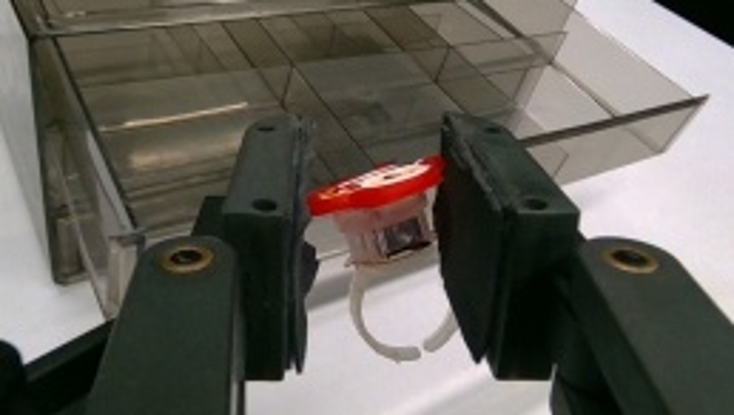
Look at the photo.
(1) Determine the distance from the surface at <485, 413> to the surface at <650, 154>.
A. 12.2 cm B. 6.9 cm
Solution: A
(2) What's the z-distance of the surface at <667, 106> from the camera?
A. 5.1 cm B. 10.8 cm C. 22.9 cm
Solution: C
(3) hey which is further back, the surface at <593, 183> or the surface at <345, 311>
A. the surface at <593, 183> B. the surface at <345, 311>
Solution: A
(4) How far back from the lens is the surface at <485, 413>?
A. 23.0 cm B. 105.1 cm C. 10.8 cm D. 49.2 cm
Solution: A
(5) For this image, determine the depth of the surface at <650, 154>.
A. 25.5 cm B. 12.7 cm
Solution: A
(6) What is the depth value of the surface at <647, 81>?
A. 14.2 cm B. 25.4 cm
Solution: B
